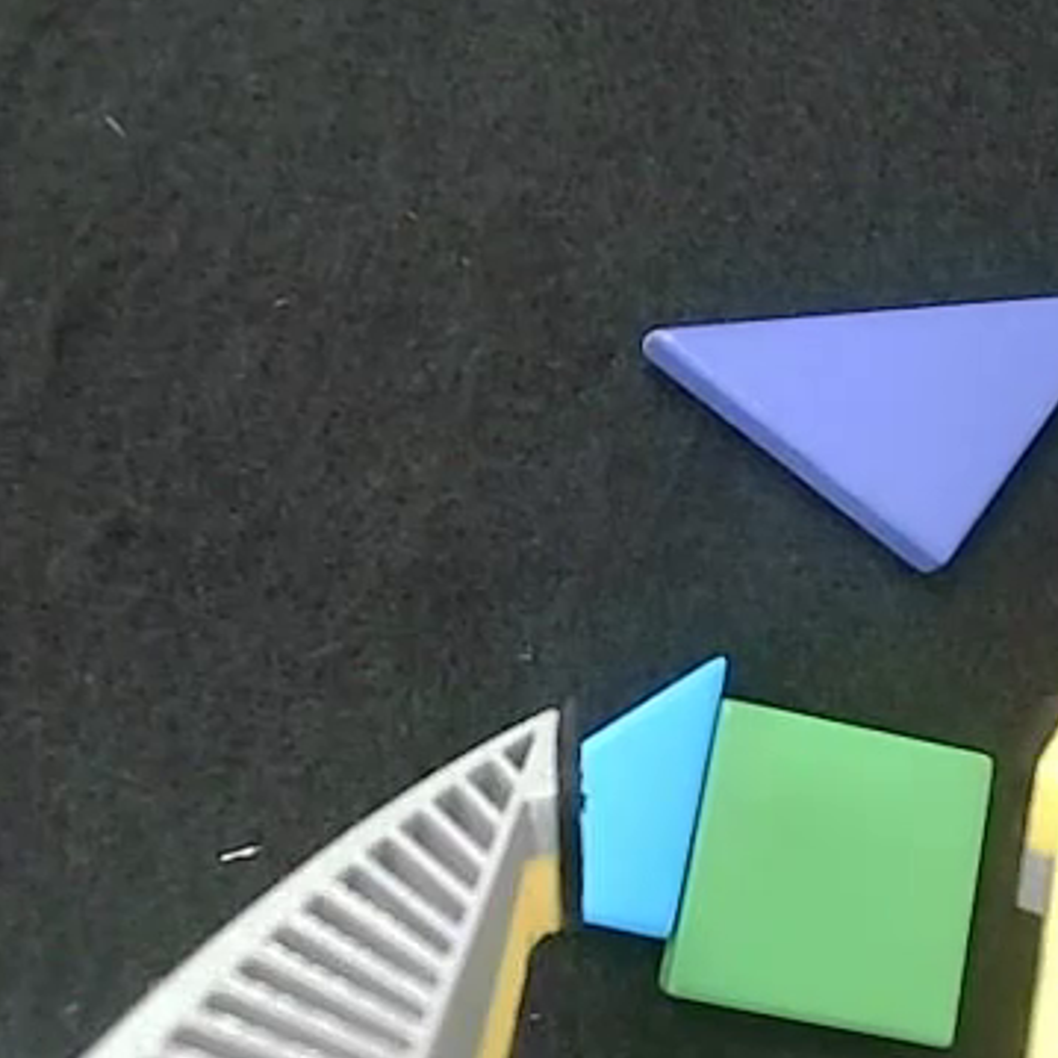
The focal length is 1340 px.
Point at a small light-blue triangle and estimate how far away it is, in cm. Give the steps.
Pixel: (646, 797)
Edges: (608, 929), (658, 690)
Span in the image = sqrt((658 - 608)**2 + (929 - 690)**2) = 244 px
True span ~ 2.8 cm
Depth = focal length * true span / span in the image = 1340 * 2.8 / 244 = 15.4 cm
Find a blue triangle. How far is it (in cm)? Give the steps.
Pixel: (900, 408)
Edges: (884, 311), (904, 560)
Span in the image = sqrt((904 - 884)**2 + (560 - 311)**2) = 250 px
True span ~ 3.2 cm
Depth = focal length * true span / span in the image = 1340 * 3.2 / 250 = 17.2 cm
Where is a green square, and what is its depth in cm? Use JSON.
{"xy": [832, 867], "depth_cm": 15.7}
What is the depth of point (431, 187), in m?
0.173
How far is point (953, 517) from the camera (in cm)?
16.8
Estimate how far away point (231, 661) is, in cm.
15.9
